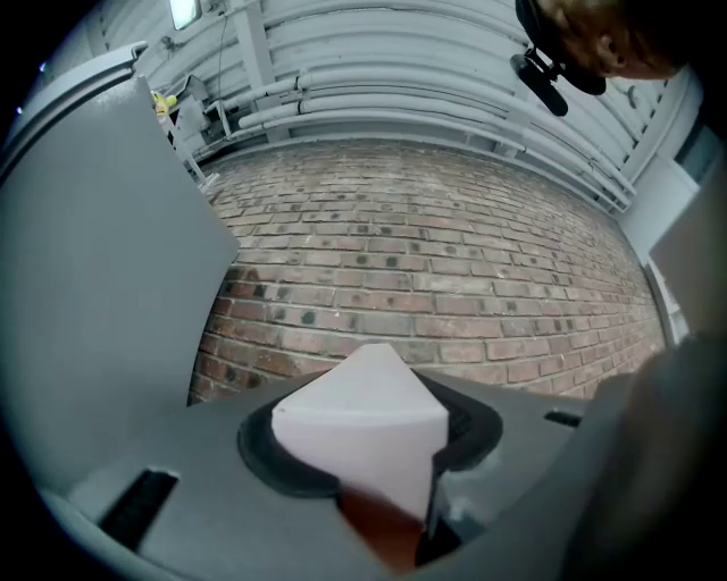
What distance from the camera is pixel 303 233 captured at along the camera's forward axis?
1.716 ft

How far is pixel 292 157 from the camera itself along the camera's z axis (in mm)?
825

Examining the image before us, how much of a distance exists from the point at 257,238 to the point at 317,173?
44.0cm

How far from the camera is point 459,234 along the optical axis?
0.513 m

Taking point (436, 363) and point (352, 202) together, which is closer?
point (436, 363)

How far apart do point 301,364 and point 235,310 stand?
9.84 inches

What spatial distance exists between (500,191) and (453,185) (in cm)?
27.8

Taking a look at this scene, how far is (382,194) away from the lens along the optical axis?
0.607 meters

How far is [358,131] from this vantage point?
104.6 cm

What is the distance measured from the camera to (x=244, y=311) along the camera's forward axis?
15.93 inches

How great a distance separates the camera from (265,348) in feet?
1.188

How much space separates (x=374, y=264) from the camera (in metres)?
0.462

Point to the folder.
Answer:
(369, 427)

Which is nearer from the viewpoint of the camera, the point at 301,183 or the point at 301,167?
the point at 301,183

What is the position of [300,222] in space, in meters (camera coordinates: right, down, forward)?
(-0.225, -0.222, 0.546)

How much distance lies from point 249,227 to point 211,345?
430 millimetres

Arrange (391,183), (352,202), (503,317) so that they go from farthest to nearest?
(391,183)
(352,202)
(503,317)

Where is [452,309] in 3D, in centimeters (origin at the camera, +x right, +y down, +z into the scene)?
(21.6, 5.4, 40.0)
